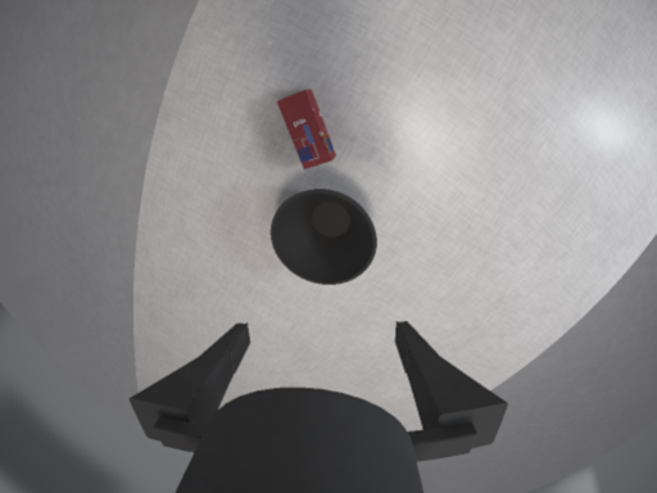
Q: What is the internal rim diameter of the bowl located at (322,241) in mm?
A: 101
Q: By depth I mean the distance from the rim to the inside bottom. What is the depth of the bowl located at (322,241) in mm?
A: 50
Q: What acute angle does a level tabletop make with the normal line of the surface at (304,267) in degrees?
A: 23
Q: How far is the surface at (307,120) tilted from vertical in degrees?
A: 90
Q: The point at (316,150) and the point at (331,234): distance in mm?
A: 105
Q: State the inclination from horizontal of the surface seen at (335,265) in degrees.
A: 61
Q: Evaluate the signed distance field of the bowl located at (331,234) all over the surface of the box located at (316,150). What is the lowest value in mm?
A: 23
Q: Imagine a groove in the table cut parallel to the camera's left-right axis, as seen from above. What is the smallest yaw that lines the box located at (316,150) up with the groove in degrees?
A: 70
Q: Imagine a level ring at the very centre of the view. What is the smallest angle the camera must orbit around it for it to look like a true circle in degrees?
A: 32
